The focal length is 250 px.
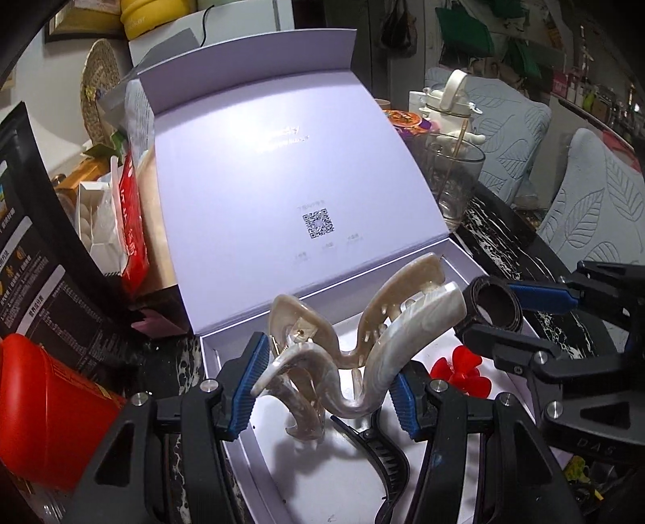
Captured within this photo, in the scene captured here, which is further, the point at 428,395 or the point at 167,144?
the point at 167,144

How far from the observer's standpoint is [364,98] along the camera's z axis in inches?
8.10

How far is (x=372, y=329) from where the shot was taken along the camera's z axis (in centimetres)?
10.9

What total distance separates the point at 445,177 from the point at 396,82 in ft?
7.064

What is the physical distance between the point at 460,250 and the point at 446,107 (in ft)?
0.872

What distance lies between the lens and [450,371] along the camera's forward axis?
0.158 metres

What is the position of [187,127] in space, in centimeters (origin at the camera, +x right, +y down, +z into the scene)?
(-12.1, -13.2, 17.2)

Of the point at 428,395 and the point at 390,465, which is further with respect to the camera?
the point at 390,465

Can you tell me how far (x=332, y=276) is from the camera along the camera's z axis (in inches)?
6.82

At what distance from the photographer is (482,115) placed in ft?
1.502

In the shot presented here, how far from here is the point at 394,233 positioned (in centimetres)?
18.7

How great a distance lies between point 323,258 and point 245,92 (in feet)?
0.598

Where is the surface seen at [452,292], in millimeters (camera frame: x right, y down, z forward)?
(43, 7, 73)

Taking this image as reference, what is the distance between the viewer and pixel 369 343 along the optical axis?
11.3 centimetres

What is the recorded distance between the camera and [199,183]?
167 millimetres

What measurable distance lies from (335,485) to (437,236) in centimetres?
21.4

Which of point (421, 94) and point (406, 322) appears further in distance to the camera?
point (421, 94)
